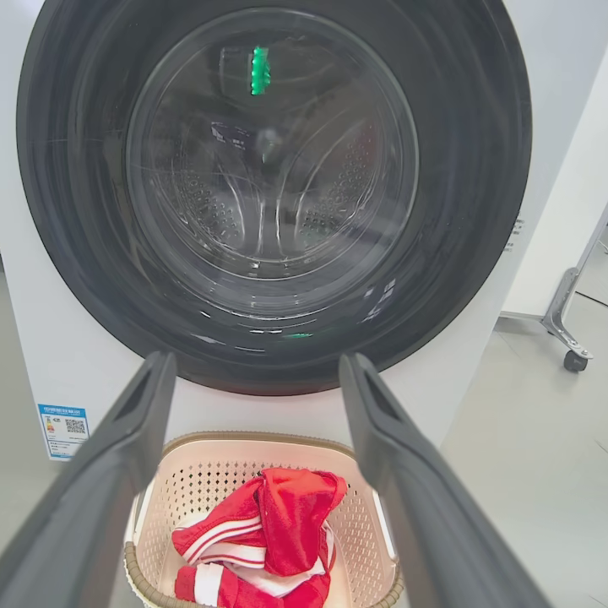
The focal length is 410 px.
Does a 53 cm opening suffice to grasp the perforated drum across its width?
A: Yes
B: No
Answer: A
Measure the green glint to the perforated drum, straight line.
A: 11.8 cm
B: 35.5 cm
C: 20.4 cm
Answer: A
